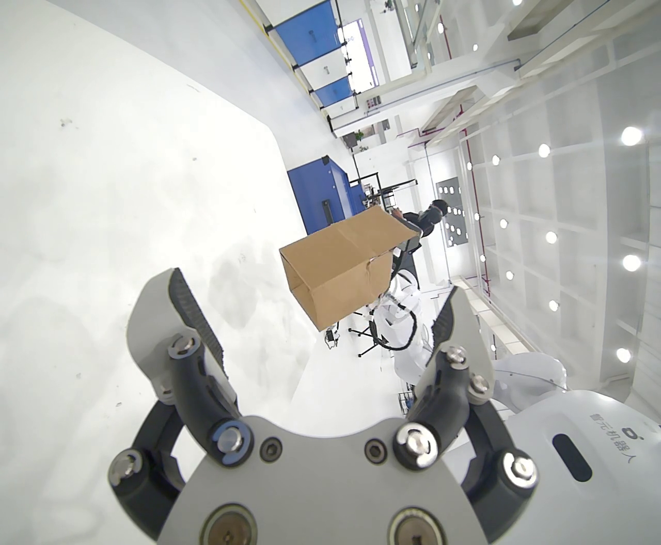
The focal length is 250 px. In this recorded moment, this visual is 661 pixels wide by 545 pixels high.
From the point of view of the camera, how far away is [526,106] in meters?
4.688

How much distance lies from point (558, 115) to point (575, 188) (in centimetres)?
136.7

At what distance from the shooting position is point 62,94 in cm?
20.0

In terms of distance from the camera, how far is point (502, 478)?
2.24 inches

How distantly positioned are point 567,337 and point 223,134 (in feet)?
24.441

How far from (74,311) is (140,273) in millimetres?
70

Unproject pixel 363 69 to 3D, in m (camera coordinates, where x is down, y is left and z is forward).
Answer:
(-4.456, -0.889, 5.054)

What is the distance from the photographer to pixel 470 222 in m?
6.826

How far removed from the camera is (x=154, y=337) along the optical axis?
0.083m

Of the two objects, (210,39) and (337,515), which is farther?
(210,39)

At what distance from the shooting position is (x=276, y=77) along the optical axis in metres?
3.334

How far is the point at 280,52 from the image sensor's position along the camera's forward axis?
3.625m

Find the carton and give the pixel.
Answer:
[337, 268]

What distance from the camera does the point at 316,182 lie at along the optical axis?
0.823 m

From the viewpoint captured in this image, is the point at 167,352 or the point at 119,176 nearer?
the point at 167,352

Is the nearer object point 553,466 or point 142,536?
point 142,536

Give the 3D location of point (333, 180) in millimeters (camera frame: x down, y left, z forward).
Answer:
(-330, -39, 825)

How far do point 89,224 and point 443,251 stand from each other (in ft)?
24.632
